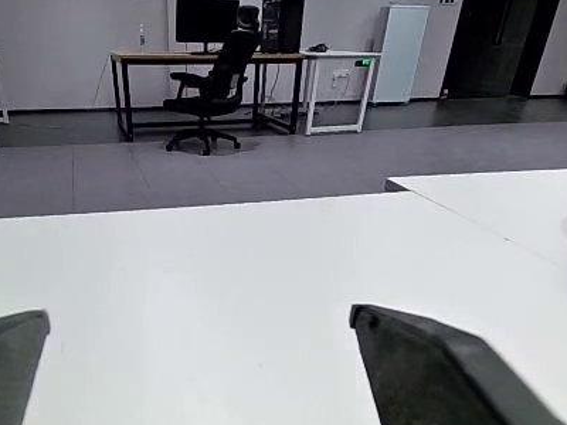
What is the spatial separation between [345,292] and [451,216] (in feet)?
0.682

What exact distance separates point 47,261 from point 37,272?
17mm

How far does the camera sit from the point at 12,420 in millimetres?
69

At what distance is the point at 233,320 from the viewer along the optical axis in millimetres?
278

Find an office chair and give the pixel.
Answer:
[213,94]

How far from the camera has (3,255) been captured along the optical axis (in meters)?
0.324

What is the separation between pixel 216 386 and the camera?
22.2 centimetres

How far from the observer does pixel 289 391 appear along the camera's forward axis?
0.227 metres

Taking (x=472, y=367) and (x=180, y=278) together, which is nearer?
(x=472, y=367)

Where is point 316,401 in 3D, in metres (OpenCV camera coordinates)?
(0.018, 0.100, 0.223)

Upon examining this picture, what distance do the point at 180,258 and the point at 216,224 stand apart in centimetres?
7.2

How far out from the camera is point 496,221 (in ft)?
1.576

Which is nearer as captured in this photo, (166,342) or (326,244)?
(166,342)

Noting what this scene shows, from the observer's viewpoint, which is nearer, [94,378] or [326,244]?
[94,378]

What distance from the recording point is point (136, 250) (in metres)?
0.352

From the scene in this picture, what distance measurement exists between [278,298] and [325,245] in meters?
0.100

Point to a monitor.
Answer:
(199,19)

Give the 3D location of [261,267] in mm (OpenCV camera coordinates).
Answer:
(-18, 44, 347)

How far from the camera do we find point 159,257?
343mm
